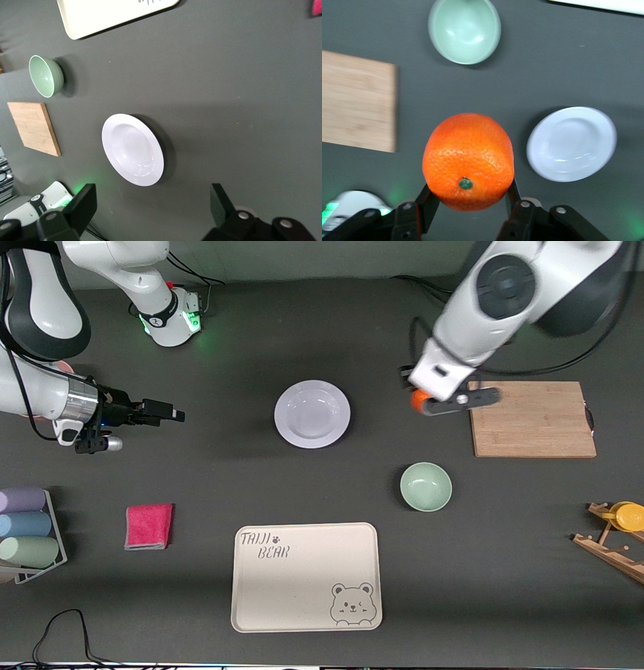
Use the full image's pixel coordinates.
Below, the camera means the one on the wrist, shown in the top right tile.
the surface at [495, 39] z-depth = 0.393 m
the surface at [447, 103] z-depth = 0.495 m
the orange at [467, 160] z-depth = 0.121 m
